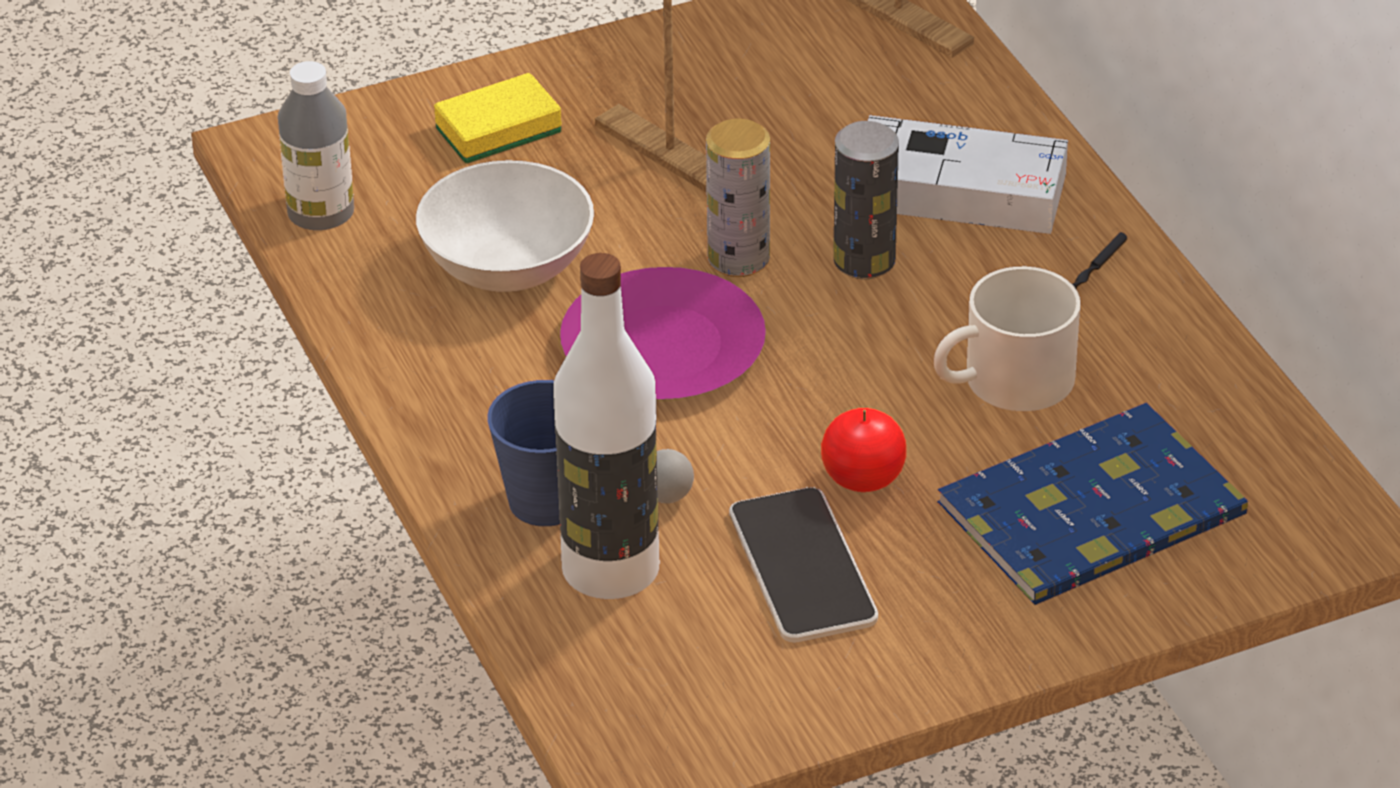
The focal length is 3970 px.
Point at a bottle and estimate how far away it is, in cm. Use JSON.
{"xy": [315, 152], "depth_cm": 336.6}
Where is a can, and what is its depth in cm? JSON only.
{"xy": [738, 197], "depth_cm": 330.5}
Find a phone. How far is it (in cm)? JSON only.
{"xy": [803, 564], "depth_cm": 308.6}
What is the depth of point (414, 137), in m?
3.520
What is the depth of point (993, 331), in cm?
318.9
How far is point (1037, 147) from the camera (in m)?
3.435
